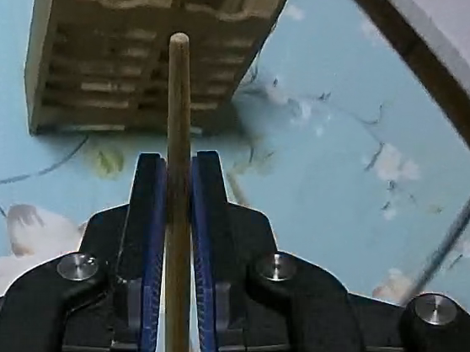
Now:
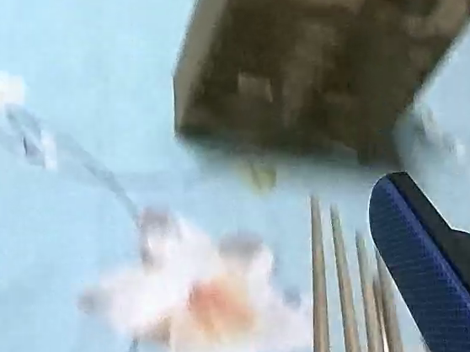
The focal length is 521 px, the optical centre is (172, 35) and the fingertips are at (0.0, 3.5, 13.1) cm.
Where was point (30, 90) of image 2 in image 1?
out of view
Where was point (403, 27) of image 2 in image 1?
[217, 20]
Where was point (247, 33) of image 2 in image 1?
[73, 43]
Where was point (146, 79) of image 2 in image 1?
[1, 80]
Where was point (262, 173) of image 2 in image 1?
[110, 157]
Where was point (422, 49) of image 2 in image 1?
[240, 36]
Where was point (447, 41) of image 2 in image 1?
[271, 22]
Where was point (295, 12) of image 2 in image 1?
[112, 21]
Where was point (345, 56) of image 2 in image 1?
[166, 53]
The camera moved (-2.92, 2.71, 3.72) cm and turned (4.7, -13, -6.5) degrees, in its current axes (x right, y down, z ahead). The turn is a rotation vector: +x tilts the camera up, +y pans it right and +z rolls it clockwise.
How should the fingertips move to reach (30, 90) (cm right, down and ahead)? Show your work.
In image 1: out of view, so can't triangulate
Estimated depth ≈ 30.5 cm
Right of the camera ≈ -8.5 cm
Down from the camera ≈ 3.3 cm
Offset = (right, down, depth) - fingertips = (-8.5, 3.3, 30.5) - (0.0, 3.5, 13.1) = (-8.5, -0.2, 17.4) cm
Between the fingers? no
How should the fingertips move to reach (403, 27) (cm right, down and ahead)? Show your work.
In image 1: (217, 20)
Lens distortion: too large to triangulate
Estimated depth ≈ 26.8 cm
Right of the camera ≈ 12.8 cm
Down from the camera ≈ -0.4 cm
Offset = (right, down, depth) - fingertips = (12.8, -0.4, 26.8) - (0.0, 3.5, 13.1) = (12.8, -3.9, 13.7) cm
Between the fingers? no
